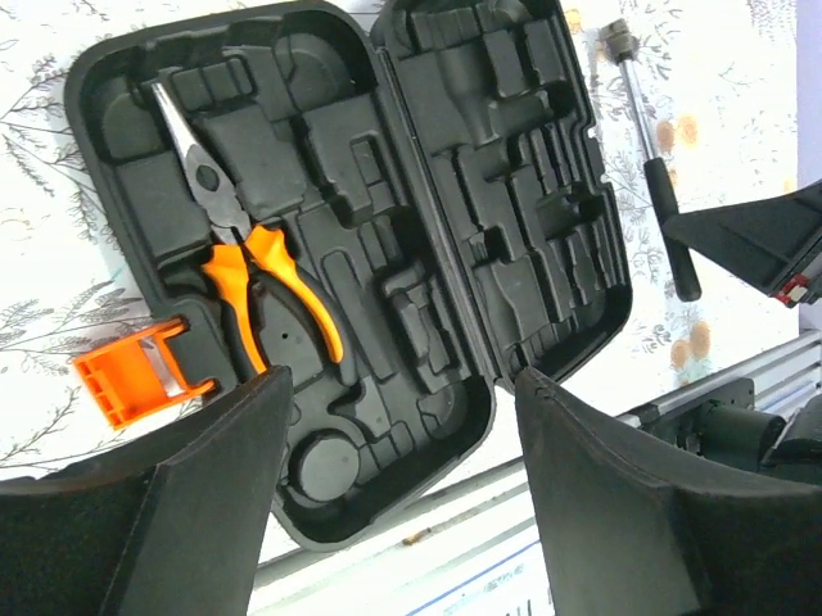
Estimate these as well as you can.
<question>Seen through the front of a slide of this image, which side holds the pliers located at (212, 186), right or left? Answer in JSON.</question>
<answer>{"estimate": "left"}</answer>
<question>Suppose you stand behind the camera facing the same way. Which shoulder, right or left, is the orange latch located at (126, 381) closer to? Answer in JSON.</question>
<answer>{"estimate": "left"}</answer>
<question>Scanning this photo from top to bottom, which of the pliers located at (212, 186) or the orange latch located at (126, 381) do you reach last? Answer in JSON.</question>
<answer>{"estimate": "the orange latch"}</answer>
<question>Of the two upright gridlines in a rule-of-thirds overlay, which one, right or left, is more distant from the pliers located at (212, 186)? Answer in JSON.</question>
<answer>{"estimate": "right"}</answer>
